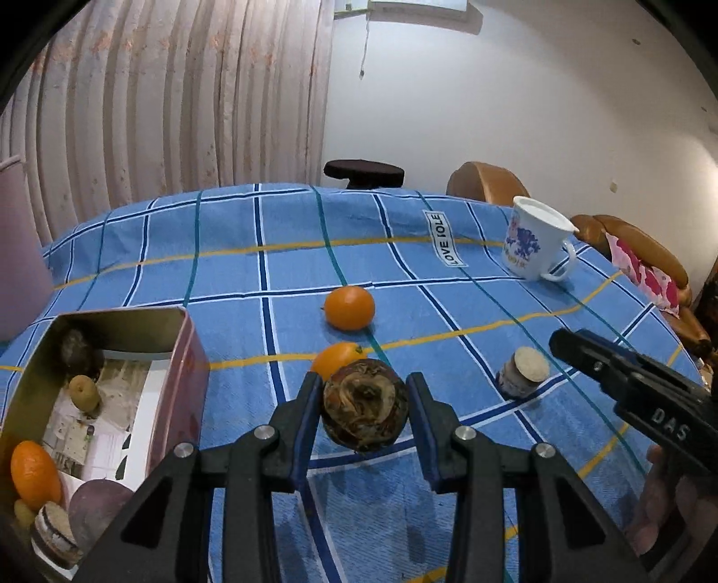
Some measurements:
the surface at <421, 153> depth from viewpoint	84.9 inches.
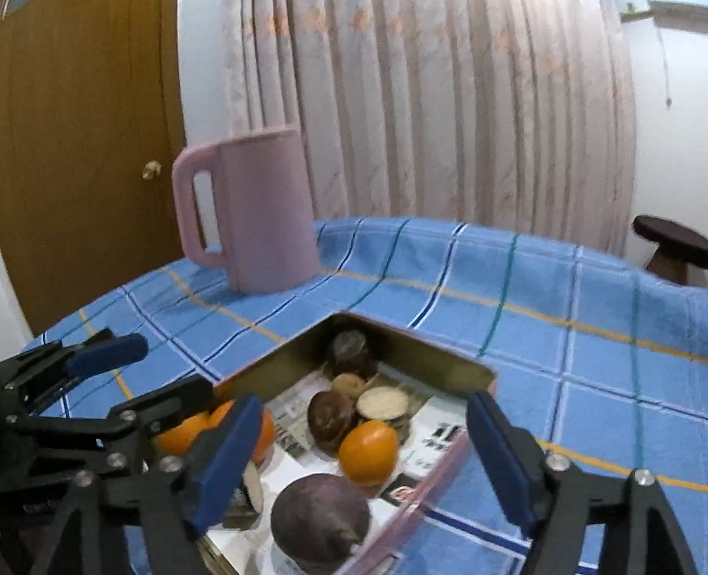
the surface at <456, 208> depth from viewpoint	50.3 inches.
